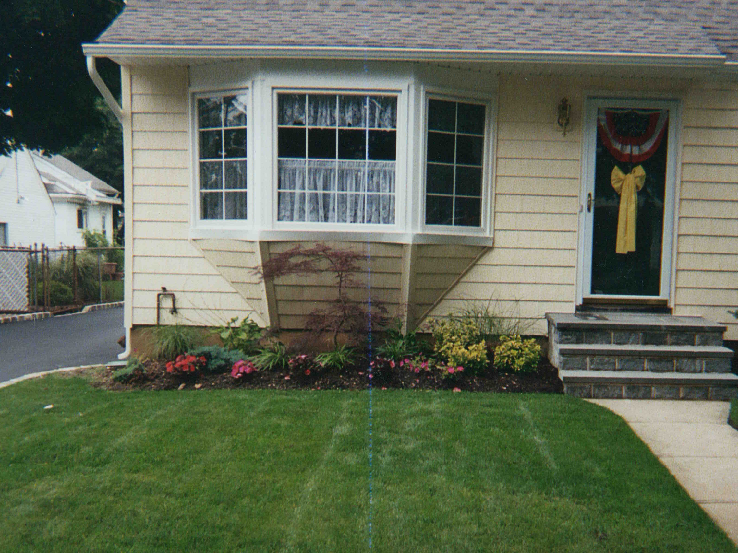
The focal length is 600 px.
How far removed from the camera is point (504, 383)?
219 inches

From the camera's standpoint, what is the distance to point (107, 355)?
7.55m

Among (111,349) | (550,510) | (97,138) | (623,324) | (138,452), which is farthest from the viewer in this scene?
(97,138)

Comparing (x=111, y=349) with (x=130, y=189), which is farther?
(x=111, y=349)

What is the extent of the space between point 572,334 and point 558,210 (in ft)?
4.65

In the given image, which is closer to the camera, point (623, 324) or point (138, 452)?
point (138, 452)

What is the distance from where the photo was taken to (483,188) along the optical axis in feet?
20.9

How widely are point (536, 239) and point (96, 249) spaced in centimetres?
1167

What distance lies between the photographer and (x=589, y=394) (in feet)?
17.7

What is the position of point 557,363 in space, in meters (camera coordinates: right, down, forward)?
(1.78, 0.82, 5.76)

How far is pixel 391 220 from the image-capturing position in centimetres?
599

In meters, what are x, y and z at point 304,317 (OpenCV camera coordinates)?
(-0.67, 0.43, 6.30)

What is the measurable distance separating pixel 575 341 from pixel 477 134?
2.32 m

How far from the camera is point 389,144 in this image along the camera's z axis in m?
5.94

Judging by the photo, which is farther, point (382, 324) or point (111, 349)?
point (111, 349)

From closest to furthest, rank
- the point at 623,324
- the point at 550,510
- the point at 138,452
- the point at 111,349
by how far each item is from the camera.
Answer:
the point at 550,510 < the point at 138,452 < the point at 623,324 < the point at 111,349

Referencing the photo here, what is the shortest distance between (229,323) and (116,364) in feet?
4.10

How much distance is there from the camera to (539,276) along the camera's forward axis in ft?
21.1

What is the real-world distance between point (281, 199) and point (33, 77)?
11837 mm

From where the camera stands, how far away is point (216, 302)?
21.4 feet

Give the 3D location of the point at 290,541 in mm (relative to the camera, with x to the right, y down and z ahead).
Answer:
(-389, 1309, 2978)

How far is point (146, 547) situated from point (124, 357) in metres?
4.19

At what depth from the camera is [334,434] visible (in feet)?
14.0
